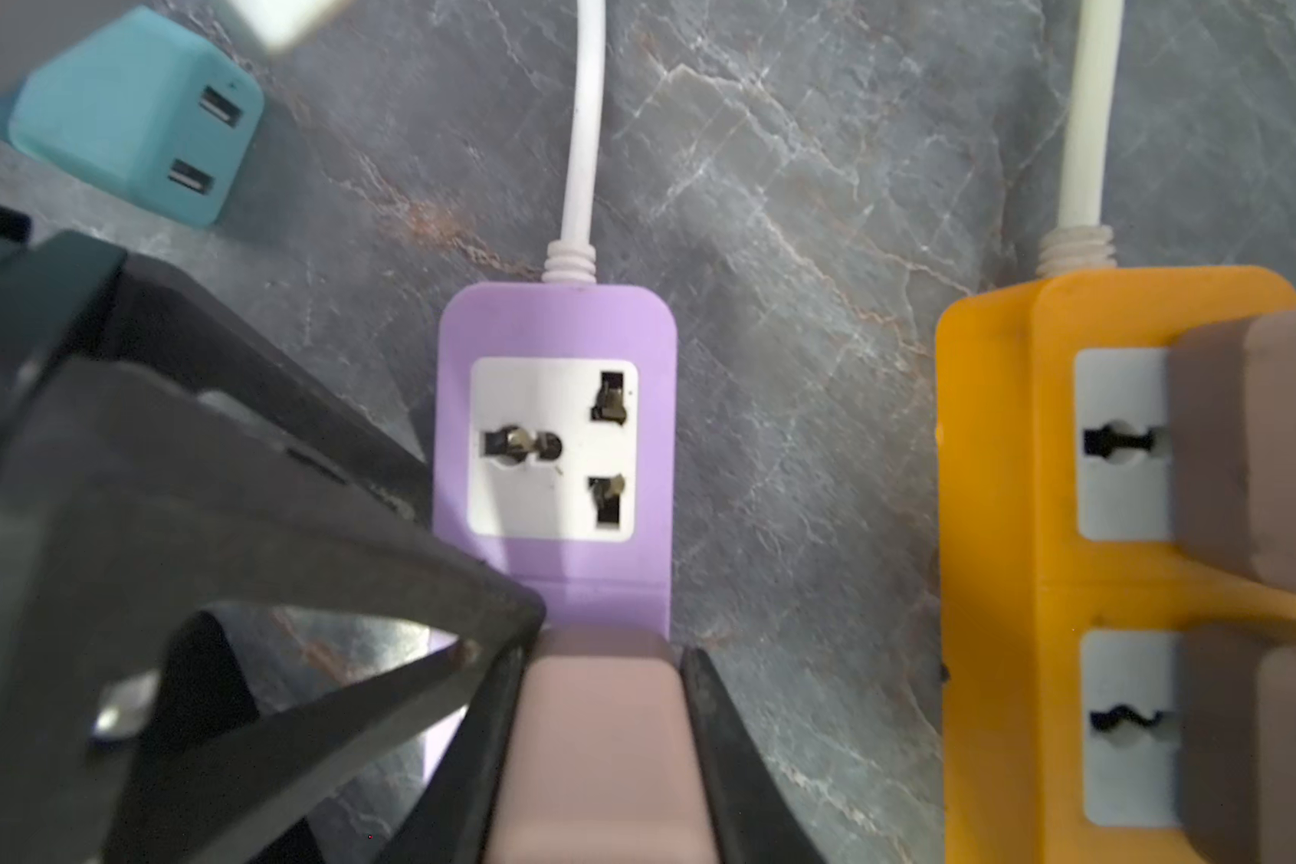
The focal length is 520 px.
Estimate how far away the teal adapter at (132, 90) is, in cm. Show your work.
True size: about 3.9 cm
Edge pixels: (89, 182), (166, 18)
Apparent size = sqrt((166 - 89)^2 + (182 - 18)^2) = 181 px
Depth = focal length * true size / apparent size = 520 * 3.9 / 181 = 11.2 cm
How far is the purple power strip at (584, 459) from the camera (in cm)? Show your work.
True size: about 4.8 cm
Edge pixels: (435, 455), (673, 462)
Apparent size = sqrt((673 - 435)^2 + (462 - 455)^2) = 238 px
Depth = focal length * true size / apparent size = 520 * 4.8 / 238 = 10.5 cm
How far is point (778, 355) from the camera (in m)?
0.13
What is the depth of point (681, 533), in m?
0.13
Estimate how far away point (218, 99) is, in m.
0.13
